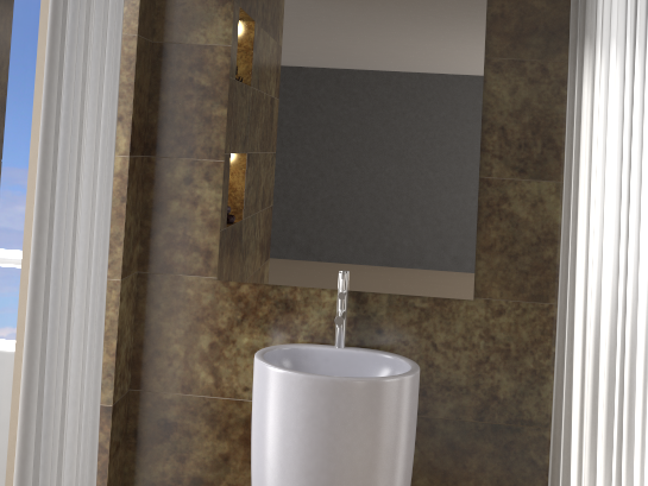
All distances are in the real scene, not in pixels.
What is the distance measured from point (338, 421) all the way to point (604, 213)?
101 centimetres

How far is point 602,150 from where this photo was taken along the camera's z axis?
3035 mm

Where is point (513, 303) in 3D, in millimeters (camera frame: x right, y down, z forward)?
(553, 168, 3135)

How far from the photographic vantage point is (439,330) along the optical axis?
124 inches

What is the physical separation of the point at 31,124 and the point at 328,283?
1001 mm

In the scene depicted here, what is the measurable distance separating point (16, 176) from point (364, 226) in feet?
3.41

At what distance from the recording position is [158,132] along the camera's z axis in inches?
124

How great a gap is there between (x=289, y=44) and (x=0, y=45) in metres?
1.33

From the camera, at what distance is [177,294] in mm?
3195

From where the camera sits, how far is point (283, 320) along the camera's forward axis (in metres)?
3.18

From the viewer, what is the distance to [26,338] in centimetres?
214

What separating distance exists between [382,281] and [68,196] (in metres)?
1.17

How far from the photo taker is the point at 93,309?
2.57 m

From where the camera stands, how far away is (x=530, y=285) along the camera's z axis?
313 centimetres

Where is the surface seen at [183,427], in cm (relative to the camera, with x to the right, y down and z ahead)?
(-43, 55, 323)

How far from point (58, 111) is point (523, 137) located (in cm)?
150

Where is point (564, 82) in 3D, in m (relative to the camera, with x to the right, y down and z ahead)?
(0.71, -0.48, 3.07)

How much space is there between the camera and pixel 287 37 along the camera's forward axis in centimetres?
310
